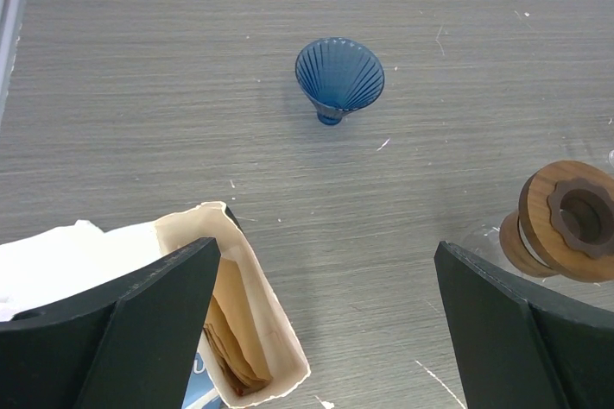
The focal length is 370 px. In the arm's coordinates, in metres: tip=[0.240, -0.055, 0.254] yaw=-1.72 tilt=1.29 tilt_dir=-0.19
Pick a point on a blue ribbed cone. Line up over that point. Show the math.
Blue ribbed cone: at (339, 72)
Spot straight below the gripper: (295, 320)
Gap right in the picture ≈ 0.037 m
Gap up in the picture ≈ 0.265 m
Picture right, in the arm's axes = (cos(yaw), sin(yaw)) = (cos(-1.72), sin(-1.72)) = (-0.149, -0.989)
Picture up, in the arm's axes = (-sin(yaw), cos(yaw)) = (0.989, -0.149)
Move = gap right * picture right + gap up * picture up = 0.037 * (-0.149, -0.989) + 0.265 * (0.989, -0.149) = (0.257, -0.076) m
New position = tip + move = (0.240, -0.055) + (0.257, -0.076) = (0.497, -0.131) m
Length of the move = sqrt(0.257^2 + (-0.076)^2) = 0.268 m
Lined up already (within 0.02 m)? 0.268 >= 0.02, so no
